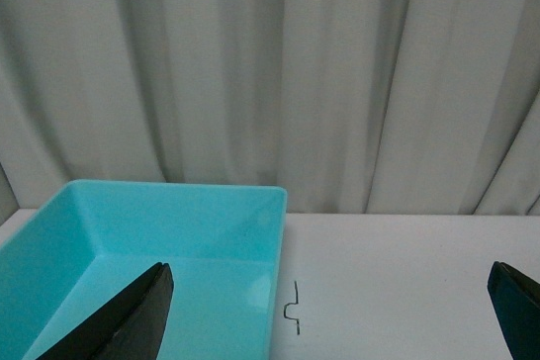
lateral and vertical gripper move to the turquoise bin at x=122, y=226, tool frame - Left: 201 millimeters and down: 203 millimeters
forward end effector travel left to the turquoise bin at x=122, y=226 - 293 millimeters
